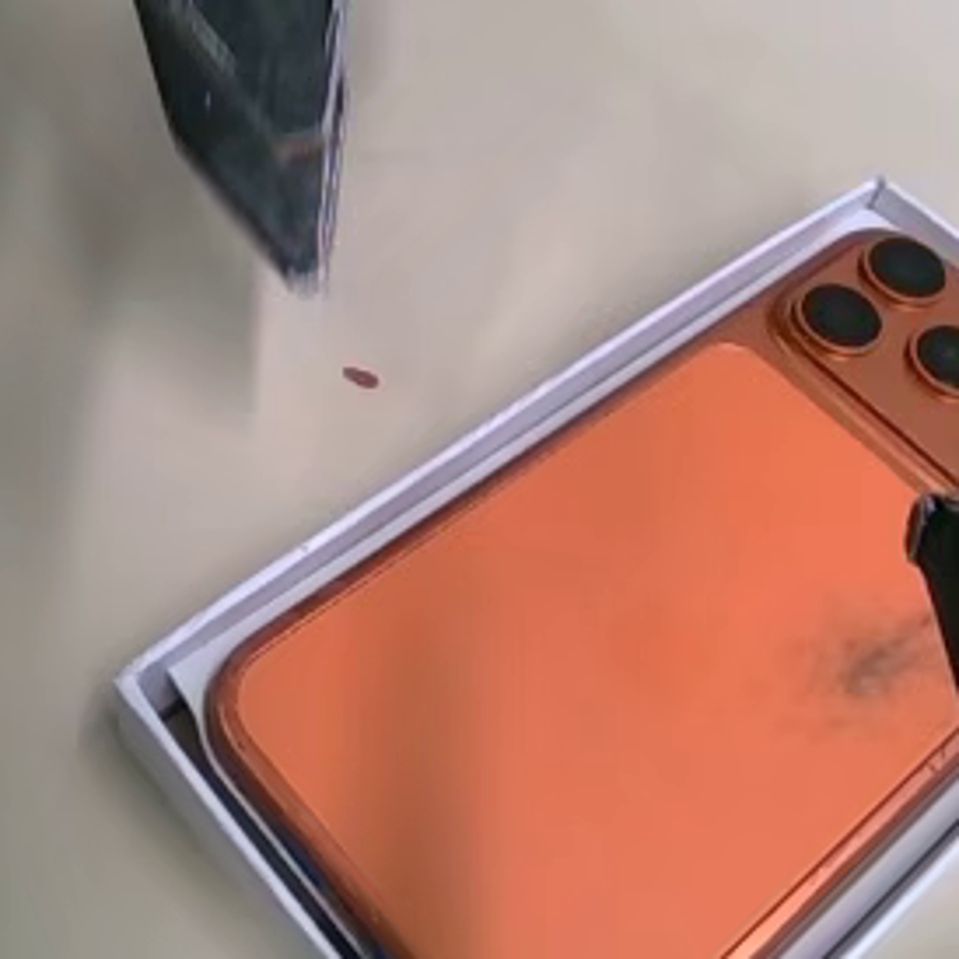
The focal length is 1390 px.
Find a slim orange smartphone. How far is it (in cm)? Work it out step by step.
Position in the image: (593, 733)
Opposite edges: (530, 453), (890, 830)
Size in the image = sqrt((890 - 530)**2 + (830 - 453)**2) = 521 px
True size ~ 7.8 cm
Depth = focal length * true size / size in the image = 1390 * 7.8 / 521 = 20.8 cm
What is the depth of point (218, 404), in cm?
24.9
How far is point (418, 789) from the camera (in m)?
0.197
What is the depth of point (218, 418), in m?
0.247
